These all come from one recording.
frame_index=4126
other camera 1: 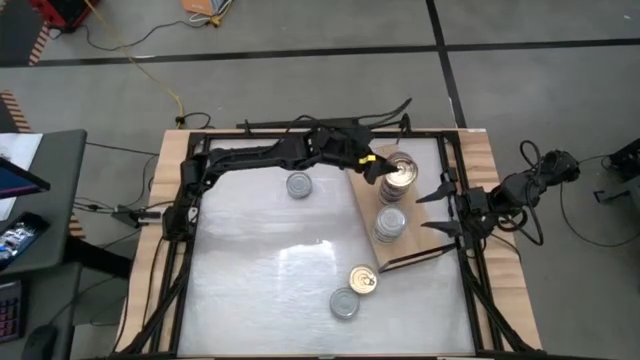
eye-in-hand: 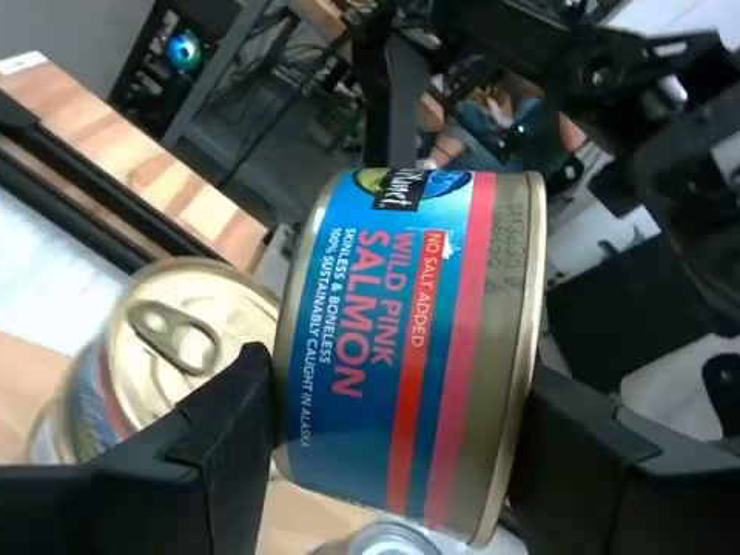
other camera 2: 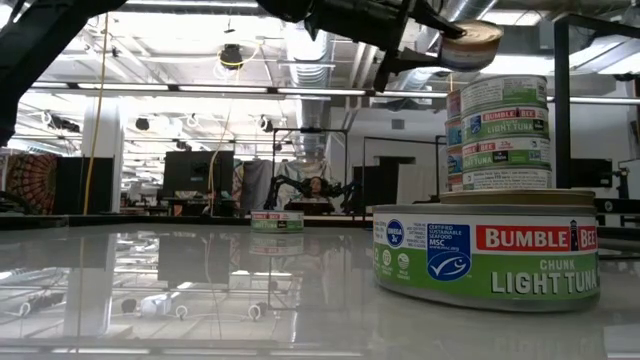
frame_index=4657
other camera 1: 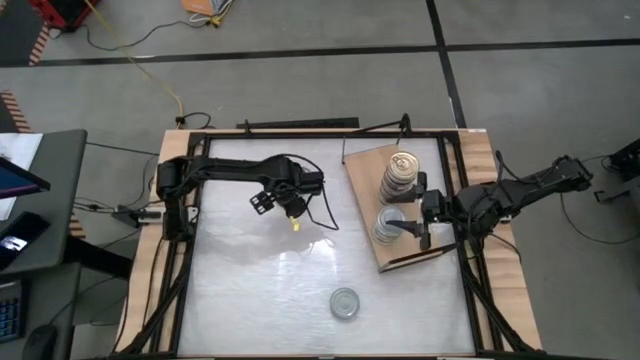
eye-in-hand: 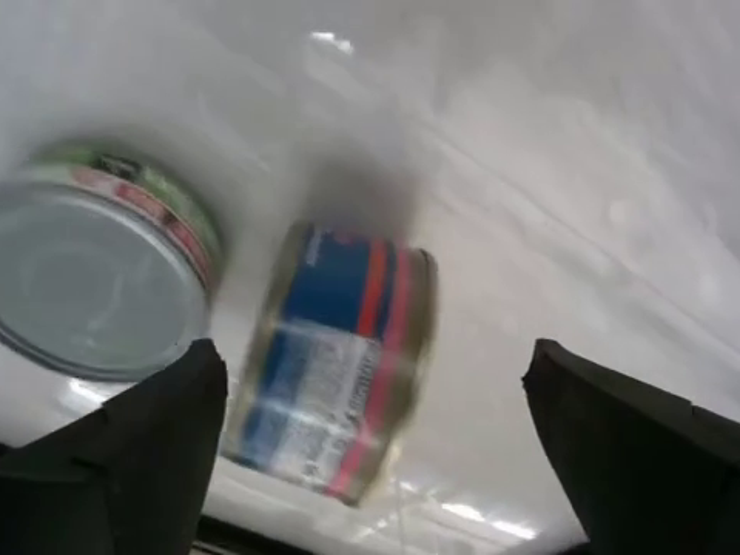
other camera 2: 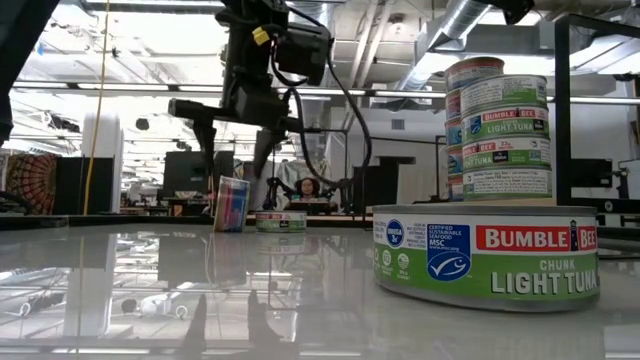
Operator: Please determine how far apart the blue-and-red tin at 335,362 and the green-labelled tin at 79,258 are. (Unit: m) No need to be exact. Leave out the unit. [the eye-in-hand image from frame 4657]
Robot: 0.09
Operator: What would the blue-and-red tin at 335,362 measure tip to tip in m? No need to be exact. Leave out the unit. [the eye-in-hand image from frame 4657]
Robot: 0.06
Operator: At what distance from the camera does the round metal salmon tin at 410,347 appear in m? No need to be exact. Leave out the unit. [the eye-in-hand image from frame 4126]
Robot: 0.08
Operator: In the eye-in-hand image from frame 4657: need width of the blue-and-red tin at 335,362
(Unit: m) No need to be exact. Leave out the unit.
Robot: 0.04
